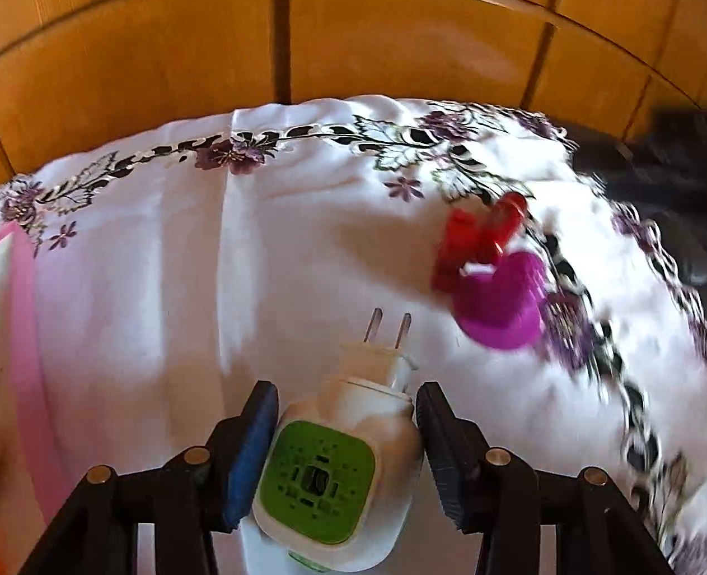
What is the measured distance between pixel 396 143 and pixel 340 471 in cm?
26.9

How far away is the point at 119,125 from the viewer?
0.995ft

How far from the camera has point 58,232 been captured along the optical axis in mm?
187

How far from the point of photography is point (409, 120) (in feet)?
1.02

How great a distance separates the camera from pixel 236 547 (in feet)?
0.32

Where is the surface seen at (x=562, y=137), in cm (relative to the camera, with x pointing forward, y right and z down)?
(35.9, 27.3, -19.8)

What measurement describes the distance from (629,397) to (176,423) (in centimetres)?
25.0

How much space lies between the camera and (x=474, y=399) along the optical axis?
153 millimetres

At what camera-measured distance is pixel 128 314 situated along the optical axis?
0.514 ft

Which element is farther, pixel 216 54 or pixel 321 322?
pixel 216 54

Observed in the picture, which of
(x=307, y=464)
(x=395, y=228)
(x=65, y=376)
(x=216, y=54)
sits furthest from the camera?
(x=216, y=54)

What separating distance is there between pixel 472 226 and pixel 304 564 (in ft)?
0.60

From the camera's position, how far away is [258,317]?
16.7 centimetres

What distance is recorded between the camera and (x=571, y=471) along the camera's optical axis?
0.13 metres

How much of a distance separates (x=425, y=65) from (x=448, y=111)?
0.10m

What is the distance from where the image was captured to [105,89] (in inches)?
10.32

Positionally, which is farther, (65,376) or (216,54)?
(216,54)

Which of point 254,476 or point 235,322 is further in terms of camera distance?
point 235,322

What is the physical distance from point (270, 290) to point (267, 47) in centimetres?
30.0

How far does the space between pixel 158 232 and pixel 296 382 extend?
0.14 m

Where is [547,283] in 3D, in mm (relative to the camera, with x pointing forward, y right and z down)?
(204, 129, -3)

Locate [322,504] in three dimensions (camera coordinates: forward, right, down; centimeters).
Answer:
(8.1, -0.8, 6.0)

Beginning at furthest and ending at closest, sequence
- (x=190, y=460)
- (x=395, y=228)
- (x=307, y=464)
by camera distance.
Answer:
(x=395, y=228) > (x=307, y=464) > (x=190, y=460)
